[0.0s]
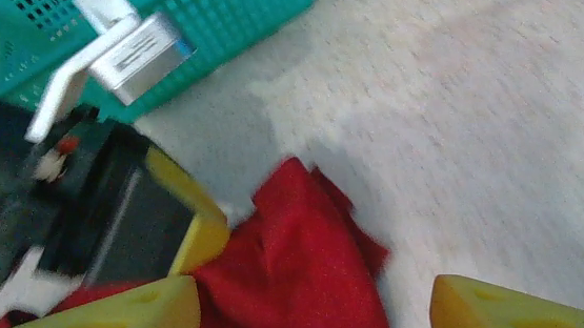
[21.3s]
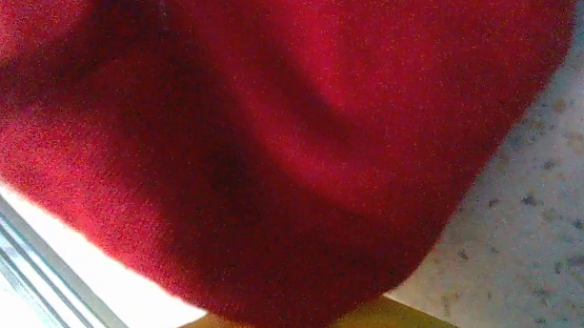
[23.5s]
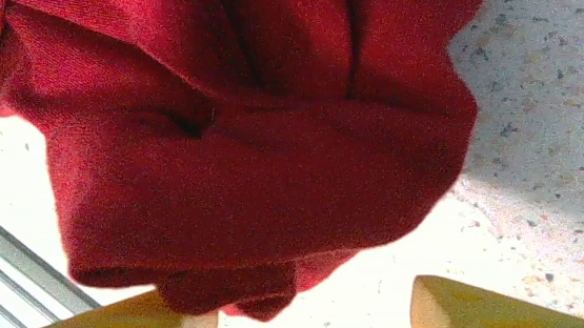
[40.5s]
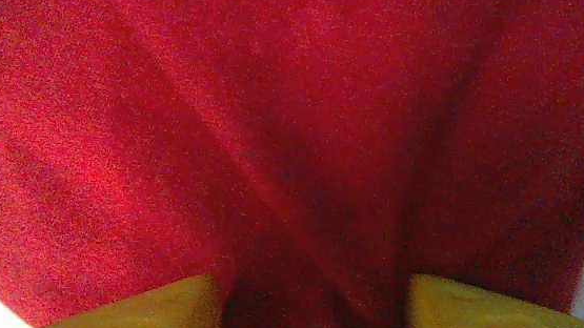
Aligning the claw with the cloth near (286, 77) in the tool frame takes 0.6 cm to the left and 4.7 cm up.
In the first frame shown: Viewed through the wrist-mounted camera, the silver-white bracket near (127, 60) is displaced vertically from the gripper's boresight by 2.7 cm up.
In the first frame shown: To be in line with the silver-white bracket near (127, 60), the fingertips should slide 7.8 cm to the left.
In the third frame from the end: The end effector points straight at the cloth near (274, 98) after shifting 0.8 cm to the left and 4.3 cm up.
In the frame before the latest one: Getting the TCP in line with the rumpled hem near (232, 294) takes 1.4 cm to the left and 1.8 cm up.
